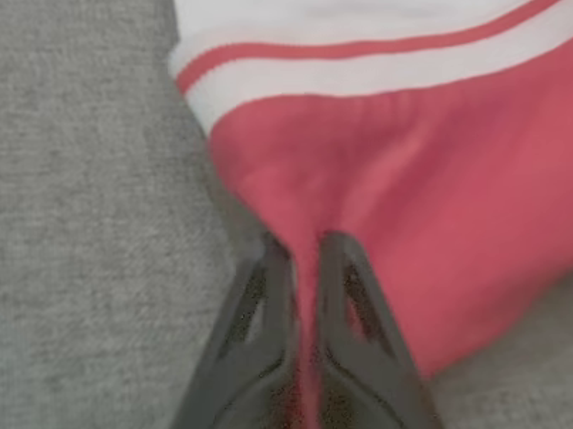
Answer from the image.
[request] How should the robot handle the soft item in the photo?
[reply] Pinch an edge and lift gently.
[request] From the camera, how far is pixel (479, 237)?
[reply] 11.4 cm
[request] How far off is pixel (266, 183) from whoever took this picture?
[reply] 10.7 cm
[request] Which one is more in the foreground, the garment at (533, 104) or pixel (19, 330)?
[reply] pixel (19, 330)
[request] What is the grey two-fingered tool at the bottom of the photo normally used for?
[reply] It is used for gripping and picking things up.
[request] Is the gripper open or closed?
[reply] The gripper is nearly closed, with only a narrow gap between its fingers.
[request] How much distance separates the camera from pixel (545, 415)?
[reply] 10.6 cm
